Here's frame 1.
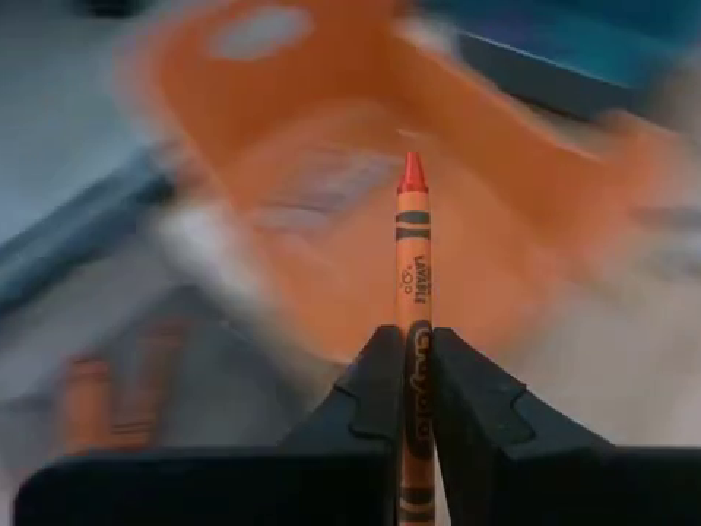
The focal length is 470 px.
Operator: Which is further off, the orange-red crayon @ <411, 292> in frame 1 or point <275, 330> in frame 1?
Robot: Point <275, 330> in frame 1, by depth.
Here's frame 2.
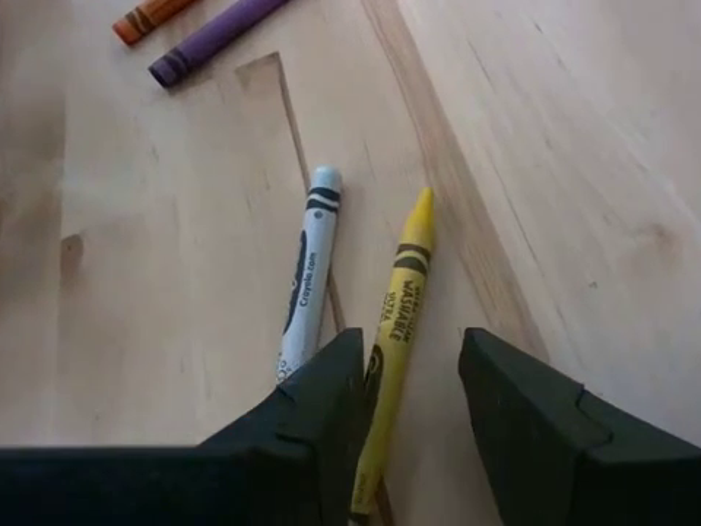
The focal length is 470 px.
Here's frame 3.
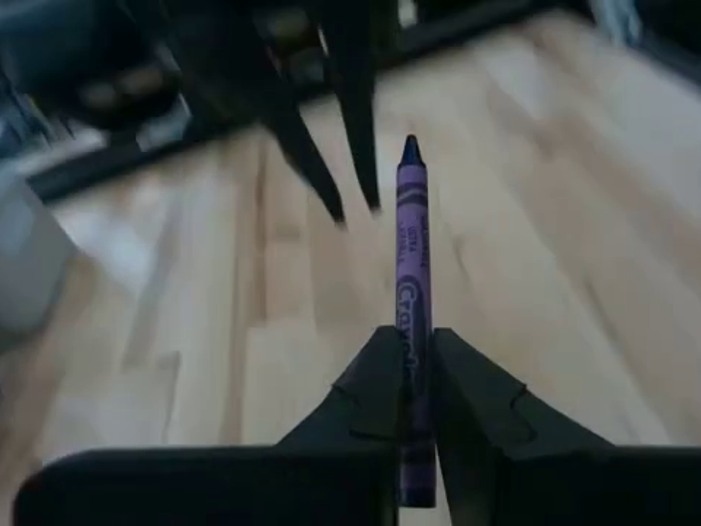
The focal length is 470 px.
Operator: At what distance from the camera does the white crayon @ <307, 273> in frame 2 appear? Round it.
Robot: It's roughly 12 centimeters from the lens.
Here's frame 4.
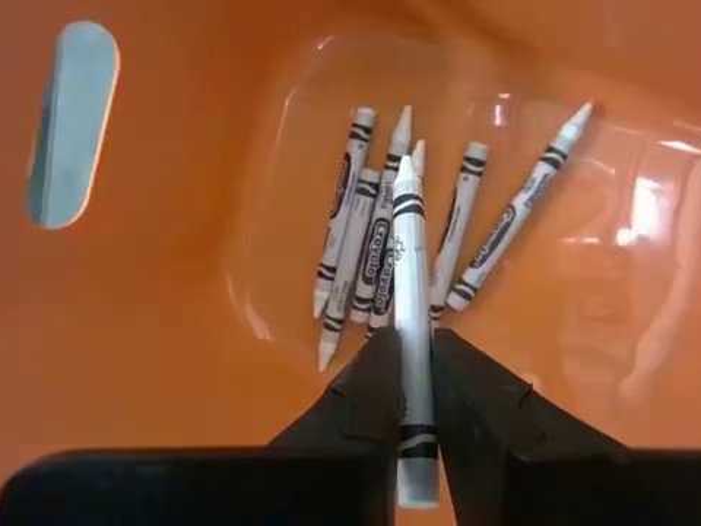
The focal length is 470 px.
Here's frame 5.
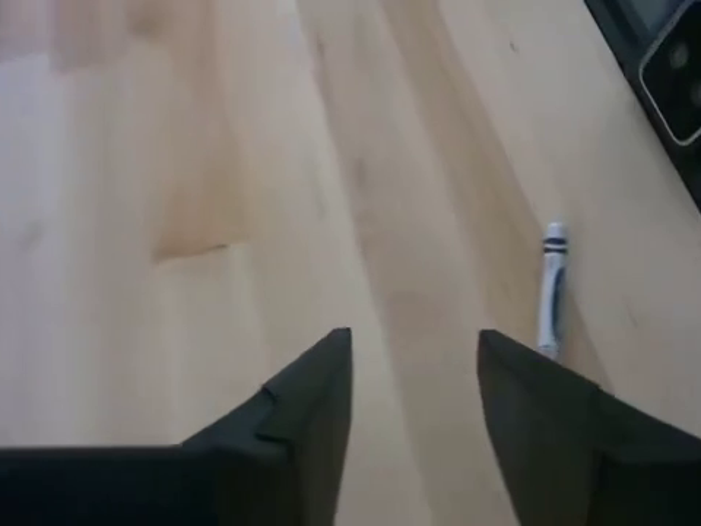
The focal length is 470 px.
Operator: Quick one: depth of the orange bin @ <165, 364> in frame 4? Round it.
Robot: Estimated at 18 centimeters.
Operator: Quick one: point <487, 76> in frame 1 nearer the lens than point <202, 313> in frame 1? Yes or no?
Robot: no
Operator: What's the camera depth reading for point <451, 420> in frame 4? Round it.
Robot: The depth is 8 centimeters.
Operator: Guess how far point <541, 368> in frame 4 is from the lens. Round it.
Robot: Close to 19 centimeters.
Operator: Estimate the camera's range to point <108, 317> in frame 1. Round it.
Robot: About 34 centimeters from the camera.
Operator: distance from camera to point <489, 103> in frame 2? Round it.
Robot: Approximately 13 centimeters.
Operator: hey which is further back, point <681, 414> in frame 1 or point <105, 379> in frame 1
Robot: Point <105, 379> in frame 1 is further away.
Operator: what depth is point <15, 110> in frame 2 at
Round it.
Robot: Roughly 20 centimeters.
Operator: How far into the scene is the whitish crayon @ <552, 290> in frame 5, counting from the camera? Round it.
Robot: Roughly 18 centimeters.
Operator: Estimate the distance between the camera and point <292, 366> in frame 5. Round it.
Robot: The camera is 8 centimeters from point <292, 366> in frame 5.
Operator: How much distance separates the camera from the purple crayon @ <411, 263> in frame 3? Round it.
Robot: About 11 centimeters.
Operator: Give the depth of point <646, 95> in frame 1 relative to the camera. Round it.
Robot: About 31 centimeters from the camera.
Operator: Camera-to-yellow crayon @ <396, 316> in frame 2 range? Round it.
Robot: I'd estimate 11 centimeters.
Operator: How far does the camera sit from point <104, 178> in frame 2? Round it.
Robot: 17 centimeters.
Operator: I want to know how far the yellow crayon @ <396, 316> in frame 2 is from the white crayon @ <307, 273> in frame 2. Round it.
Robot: It's about 3 centimeters.
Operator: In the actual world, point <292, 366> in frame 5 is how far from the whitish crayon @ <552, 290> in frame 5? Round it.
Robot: Somewhere around 13 centimeters.
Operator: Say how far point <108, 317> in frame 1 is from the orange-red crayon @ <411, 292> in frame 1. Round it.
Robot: About 30 centimeters, straight-line.
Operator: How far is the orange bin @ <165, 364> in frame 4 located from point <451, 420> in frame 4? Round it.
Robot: Approximately 14 centimeters.
